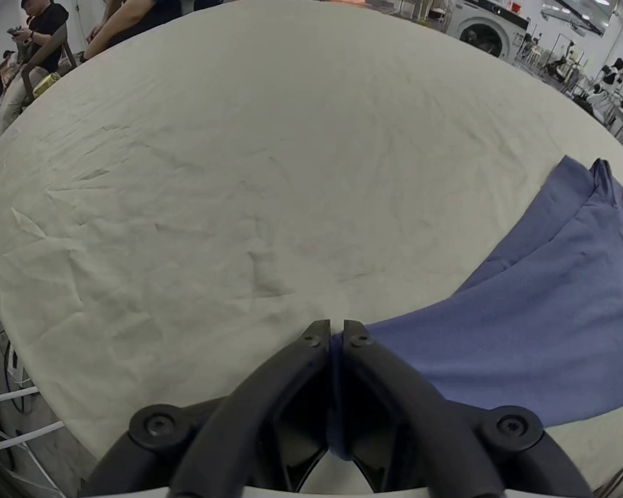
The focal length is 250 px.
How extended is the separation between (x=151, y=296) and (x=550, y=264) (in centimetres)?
30.2

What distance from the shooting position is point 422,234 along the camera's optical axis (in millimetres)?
154

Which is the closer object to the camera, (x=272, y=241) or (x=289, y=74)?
(x=272, y=241)

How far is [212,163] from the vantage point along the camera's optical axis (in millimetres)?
168

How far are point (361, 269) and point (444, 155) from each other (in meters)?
0.145

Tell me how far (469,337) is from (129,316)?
207mm

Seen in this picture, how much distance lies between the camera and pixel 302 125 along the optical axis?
196 mm

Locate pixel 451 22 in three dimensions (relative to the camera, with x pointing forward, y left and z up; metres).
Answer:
(1.053, -0.974, 1.598)

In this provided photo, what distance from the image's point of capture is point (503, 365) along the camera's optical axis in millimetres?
128

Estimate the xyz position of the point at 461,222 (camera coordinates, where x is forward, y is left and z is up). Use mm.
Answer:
(161, -110, 17)

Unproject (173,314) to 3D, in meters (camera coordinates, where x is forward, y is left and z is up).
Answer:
(0.119, 0.074, -0.036)

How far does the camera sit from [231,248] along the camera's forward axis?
0.139 m

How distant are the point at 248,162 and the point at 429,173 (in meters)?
0.143

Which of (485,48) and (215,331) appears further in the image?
(485,48)

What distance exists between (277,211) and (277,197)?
0.011 metres

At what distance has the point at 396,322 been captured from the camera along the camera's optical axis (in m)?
0.134

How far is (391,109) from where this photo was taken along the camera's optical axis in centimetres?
22.2

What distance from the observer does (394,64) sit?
0.297 metres

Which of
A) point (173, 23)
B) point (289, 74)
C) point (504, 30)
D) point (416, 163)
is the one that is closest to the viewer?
point (416, 163)

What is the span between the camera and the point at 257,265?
13.5cm

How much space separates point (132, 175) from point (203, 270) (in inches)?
4.22

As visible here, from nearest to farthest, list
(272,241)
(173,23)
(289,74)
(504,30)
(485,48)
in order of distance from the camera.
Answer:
(272,241), (289,74), (173,23), (504,30), (485,48)
